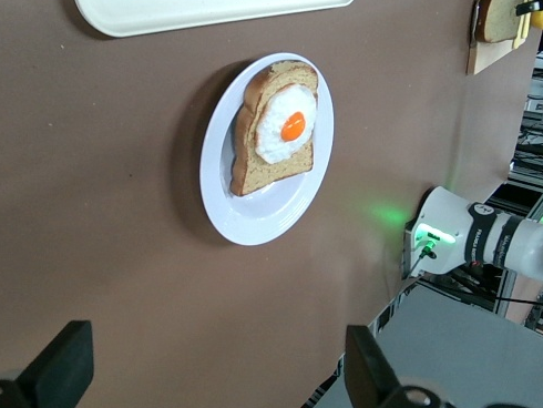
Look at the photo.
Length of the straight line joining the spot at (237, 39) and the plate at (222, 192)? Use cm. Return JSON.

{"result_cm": 16}

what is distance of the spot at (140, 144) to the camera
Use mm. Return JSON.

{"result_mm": 387}

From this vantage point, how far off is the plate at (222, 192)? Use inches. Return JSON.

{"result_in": 18}

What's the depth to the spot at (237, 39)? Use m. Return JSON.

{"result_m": 0.44}

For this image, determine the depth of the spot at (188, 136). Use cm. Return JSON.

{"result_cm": 43}

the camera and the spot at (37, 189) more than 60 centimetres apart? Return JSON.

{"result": false}

